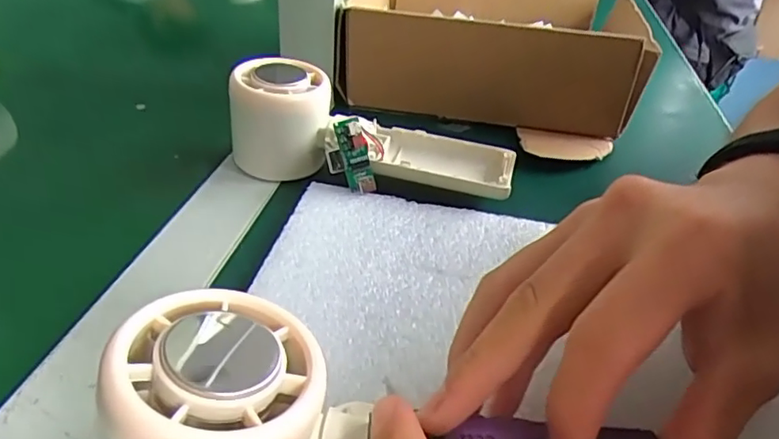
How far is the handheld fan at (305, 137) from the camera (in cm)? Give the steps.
Edges: (230, 129), (516, 153)
Real size ≈ 16.6 cm
Size in pixels = sqrt((516 - 230)^2 + (153 - 129)^2) = 287 px
Focal length ≈ 590 px
Depth = focal length * real size / size in pixels = 590 * 16.6 / 287 = 34.1 cm
